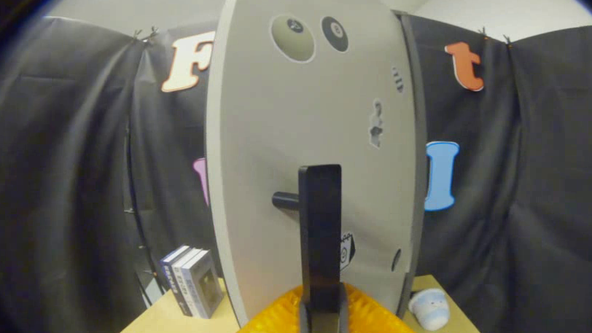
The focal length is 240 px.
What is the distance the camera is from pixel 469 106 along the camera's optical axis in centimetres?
77.4

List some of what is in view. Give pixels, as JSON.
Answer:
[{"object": "dark vertical bar handle", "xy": [320, 228]}, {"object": "grey cabinet door", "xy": [320, 106]}, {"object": "black cloth wall", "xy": [583, 178]}]

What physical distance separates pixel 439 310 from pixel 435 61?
1.02 m

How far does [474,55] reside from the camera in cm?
74.9

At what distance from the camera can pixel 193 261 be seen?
0.64 m

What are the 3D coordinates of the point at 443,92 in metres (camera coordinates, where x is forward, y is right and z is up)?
(0.774, 0.563, 0.360)

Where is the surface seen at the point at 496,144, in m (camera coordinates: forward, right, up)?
(0.756, 0.844, 0.143)

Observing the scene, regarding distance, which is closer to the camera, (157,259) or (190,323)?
(190,323)

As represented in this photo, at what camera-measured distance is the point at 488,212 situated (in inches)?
31.01

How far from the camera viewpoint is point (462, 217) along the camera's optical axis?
800 mm

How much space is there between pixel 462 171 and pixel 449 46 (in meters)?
0.64

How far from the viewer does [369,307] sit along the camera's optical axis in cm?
9.6

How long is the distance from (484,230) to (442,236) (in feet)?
0.78

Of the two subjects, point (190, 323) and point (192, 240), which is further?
point (192, 240)

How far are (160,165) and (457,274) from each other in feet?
4.59

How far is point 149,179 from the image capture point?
826mm

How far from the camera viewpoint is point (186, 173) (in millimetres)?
831
